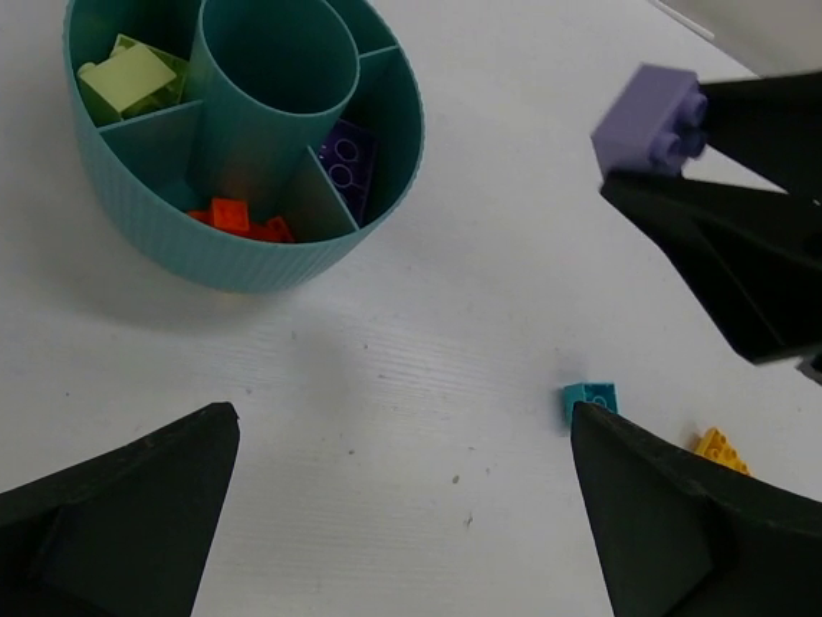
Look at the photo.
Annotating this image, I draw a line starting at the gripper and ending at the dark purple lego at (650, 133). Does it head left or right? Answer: right
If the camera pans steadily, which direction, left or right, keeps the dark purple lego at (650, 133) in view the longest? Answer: right
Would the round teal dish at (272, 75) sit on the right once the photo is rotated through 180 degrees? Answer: yes
